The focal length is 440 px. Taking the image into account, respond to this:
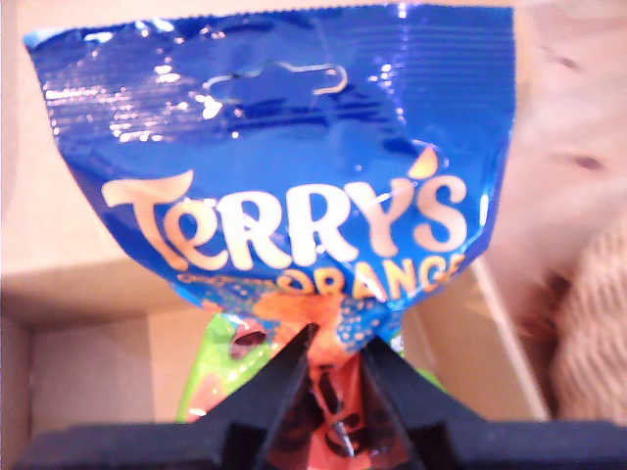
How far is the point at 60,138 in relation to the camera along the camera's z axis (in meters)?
0.086

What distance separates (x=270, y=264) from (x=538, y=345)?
20.2 cm

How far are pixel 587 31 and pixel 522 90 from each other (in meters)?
0.114

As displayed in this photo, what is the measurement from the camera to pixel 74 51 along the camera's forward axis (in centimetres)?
8.5

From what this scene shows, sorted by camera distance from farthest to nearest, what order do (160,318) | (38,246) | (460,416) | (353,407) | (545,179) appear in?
1. (545,179)
2. (160,318)
3. (38,246)
4. (353,407)
5. (460,416)

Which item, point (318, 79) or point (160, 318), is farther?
point (160, 318)

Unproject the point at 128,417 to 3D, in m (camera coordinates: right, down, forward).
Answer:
(-0.083, 0.077, 0.193)

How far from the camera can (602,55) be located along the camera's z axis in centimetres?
36.8

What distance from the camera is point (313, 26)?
8.4cm

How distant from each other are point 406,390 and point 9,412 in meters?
0.164

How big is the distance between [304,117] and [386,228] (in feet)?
0.089

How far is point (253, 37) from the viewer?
8.5 cm

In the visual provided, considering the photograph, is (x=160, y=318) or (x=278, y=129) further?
(x=160, y=318)

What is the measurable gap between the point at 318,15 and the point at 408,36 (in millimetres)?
17

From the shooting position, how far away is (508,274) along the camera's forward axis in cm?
25.6

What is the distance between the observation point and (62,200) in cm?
15.8

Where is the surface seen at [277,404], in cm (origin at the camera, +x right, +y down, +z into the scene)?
(-0.8, 3.2, 8.5)

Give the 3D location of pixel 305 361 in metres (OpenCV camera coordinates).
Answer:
(-0.003, 0.028, 0.103)

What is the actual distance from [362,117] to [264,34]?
0.025 meters

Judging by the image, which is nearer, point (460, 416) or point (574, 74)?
point (460, 416)

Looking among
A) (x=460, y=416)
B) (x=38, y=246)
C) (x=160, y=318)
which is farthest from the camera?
(x=160, y=318)

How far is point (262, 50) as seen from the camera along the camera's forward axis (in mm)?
85

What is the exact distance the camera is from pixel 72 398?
193mm
